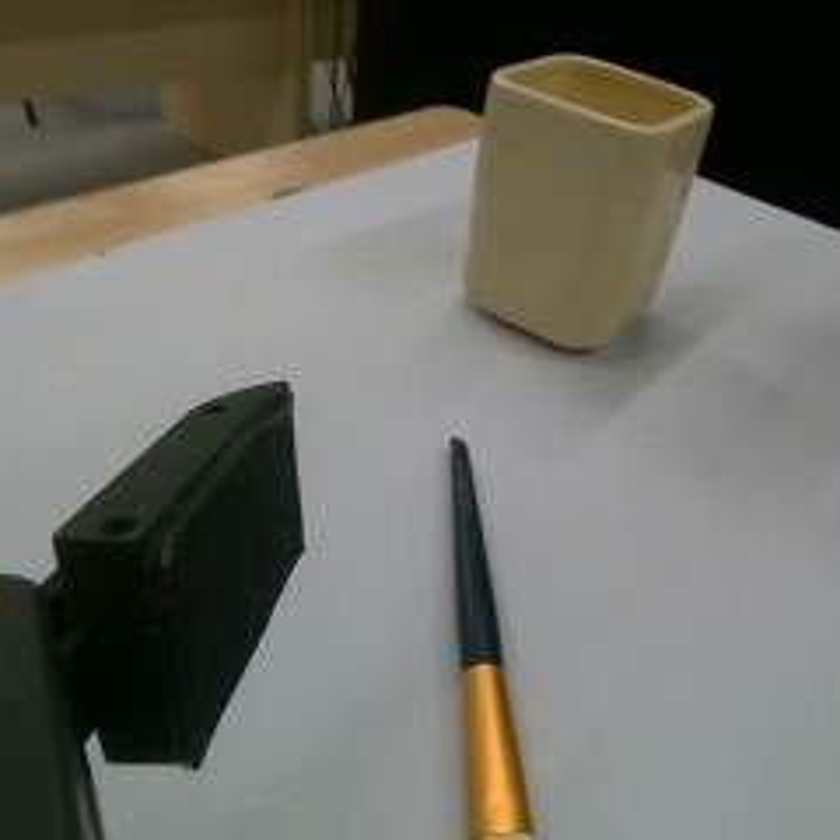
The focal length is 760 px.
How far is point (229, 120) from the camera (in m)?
1.951
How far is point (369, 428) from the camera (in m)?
0.301
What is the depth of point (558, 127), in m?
0.303
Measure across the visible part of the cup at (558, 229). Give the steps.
True size ≈ 13.3 cm
Edge pixels: (525, 331), (613, 65)
Size in pixels = √((613 - 525)² + (331 - 65)²) = 280 px
